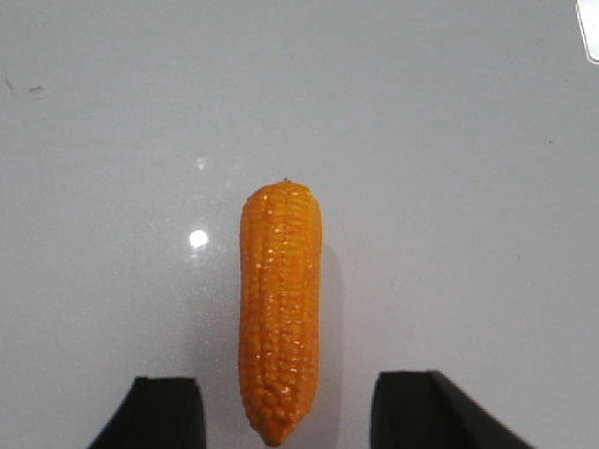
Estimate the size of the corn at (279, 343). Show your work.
Real size ≈ 13.3 cm
Opposite edges: (279, 445), (281, 182)
Size in the image = √((281 − 279)² + (445 − 182)²) = 263 px
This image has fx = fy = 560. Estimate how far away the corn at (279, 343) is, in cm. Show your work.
Depth = focal length × real size / size in the image = 560 × 13.3 / 263 = 28.3 cm
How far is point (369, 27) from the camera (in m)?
0.410
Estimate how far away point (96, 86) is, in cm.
40.5
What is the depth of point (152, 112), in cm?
39.0
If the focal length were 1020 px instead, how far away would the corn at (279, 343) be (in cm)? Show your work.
Depth = focal length × real size / size in the image = 1020 × 13.3 / 263 = 51.6 cm
